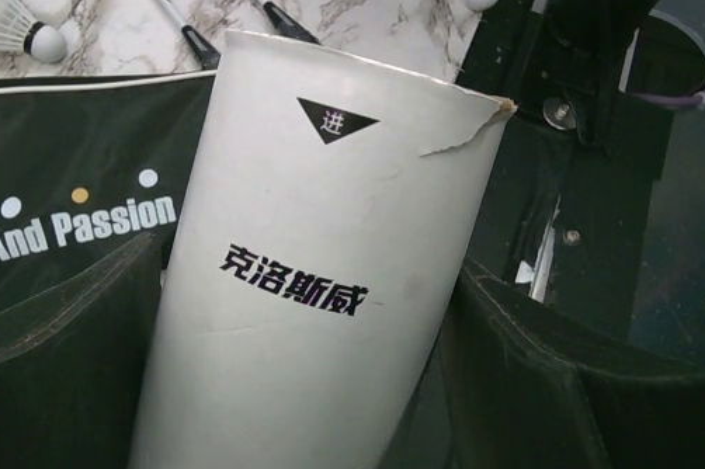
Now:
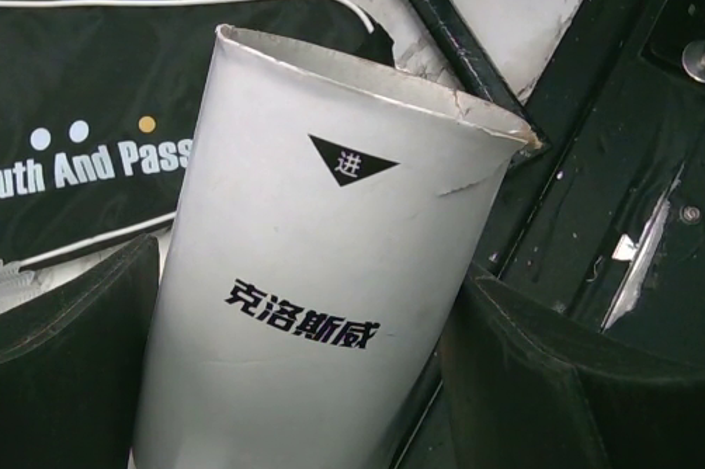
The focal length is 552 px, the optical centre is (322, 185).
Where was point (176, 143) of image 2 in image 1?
[109, 211]
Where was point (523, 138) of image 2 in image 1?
moved
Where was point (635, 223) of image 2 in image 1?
[529, 251]
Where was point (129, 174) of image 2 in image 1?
[63, 245]
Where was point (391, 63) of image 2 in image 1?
hidden
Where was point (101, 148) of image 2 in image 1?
[34, 221]
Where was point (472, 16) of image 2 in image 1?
hidden
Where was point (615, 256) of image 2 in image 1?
[518, 280]
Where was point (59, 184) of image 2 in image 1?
out of view
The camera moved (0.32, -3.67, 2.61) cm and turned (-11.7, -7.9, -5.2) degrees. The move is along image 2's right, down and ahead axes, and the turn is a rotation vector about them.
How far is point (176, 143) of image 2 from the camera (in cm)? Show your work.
Same point in image 1: (109, 211)
Lens distortion: small
Corrected for the turn = (109, 211) rotated by (11.7, 7.9, 5.2) degrees = (194, 83)
Shift in y = 83 - 143 = -60 px
Pixels from centre = 83 - 185 = -102 px
Depth = (focal length * move down - pixels from centre * move ahead) / shift = (552 * (-3.67) - (-102) * 2.61) / (-60) = (-2025.84 - (-266.22)) / (-60) = -1759.62 / (-60) = 29.3 cm
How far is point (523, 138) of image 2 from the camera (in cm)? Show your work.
Same point in image 1: it moved, so can't triangulate
Depth ≈ 9.7 cm
